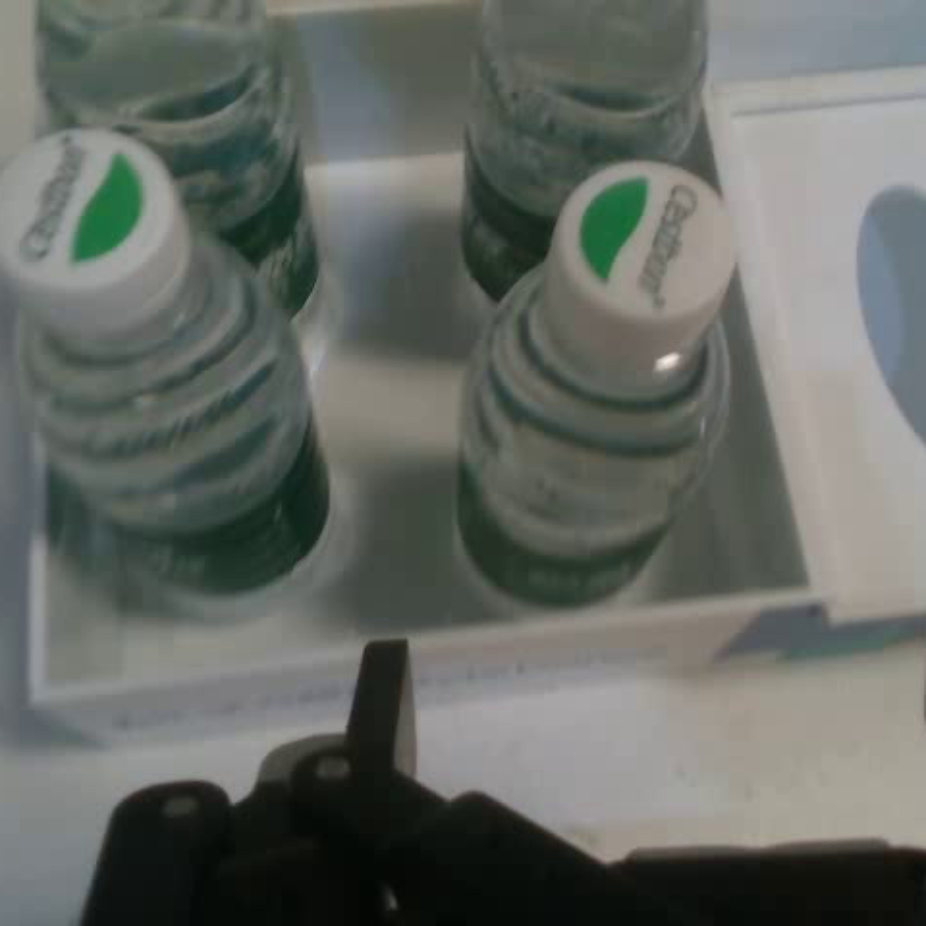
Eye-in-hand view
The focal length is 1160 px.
How much is the width of the white cap at pixel (x=89, y=232)? Use a full sentence. Measured across, the white cap at pixel (x=89, y=232) comes to 31 millimeters.
